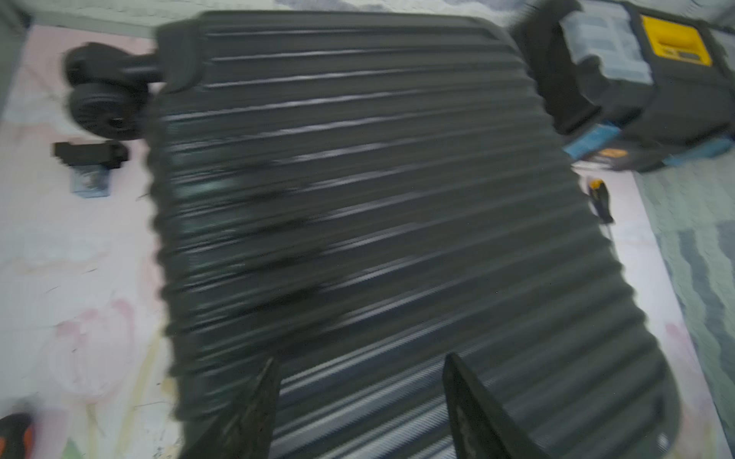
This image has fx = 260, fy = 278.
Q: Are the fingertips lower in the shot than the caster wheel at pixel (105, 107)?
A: Yes.
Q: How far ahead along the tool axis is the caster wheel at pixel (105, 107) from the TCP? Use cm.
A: About 14.6 cm, forward only.
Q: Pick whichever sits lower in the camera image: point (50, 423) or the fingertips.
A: Point (50, 423) is lower in the camera image.
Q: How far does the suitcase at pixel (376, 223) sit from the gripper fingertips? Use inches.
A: I estimate 3.9 in.
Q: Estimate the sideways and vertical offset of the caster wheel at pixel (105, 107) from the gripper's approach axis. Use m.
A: The gripper should go 0.192 m to the left and 0.074 m up.
